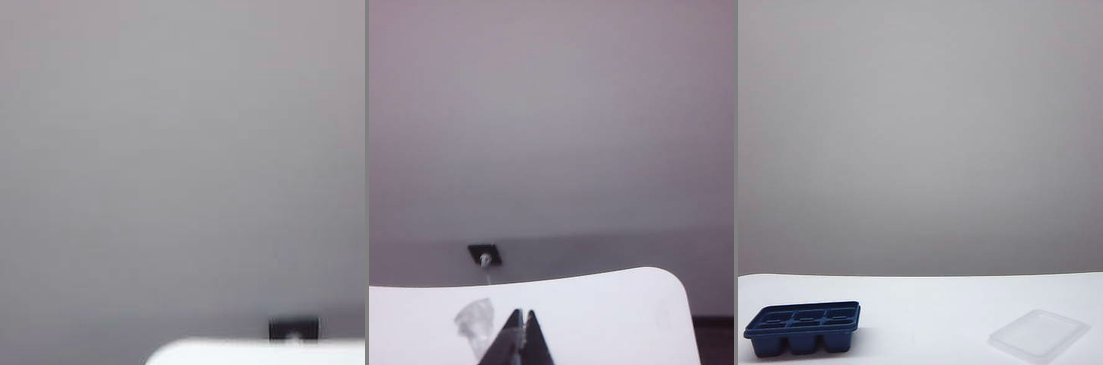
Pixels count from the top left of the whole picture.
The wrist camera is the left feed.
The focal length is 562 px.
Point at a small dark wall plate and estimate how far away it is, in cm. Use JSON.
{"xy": [294, 328], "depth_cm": 99.9}
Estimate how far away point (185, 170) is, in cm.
83.2
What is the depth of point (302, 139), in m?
0.801
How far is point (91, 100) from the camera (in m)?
0.781
